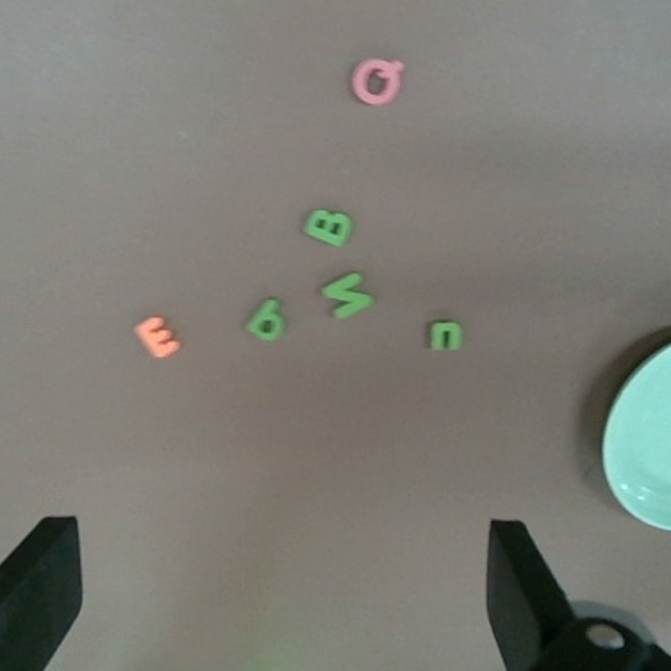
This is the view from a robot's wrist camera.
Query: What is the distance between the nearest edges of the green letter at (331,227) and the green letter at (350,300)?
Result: 25 millimeters
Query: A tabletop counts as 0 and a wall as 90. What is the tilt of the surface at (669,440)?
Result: 1 deg
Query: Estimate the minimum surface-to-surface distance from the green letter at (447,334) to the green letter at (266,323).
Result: 121 millimeters
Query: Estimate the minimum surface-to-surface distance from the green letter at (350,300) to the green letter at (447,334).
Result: 54 millimeters
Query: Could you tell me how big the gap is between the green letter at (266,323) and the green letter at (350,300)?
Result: 35 millimeters
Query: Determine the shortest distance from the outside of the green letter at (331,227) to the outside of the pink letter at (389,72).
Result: 83 millimeters
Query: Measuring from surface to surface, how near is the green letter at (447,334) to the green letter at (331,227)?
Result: 102 millimeters
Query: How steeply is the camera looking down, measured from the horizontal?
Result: 69 deg
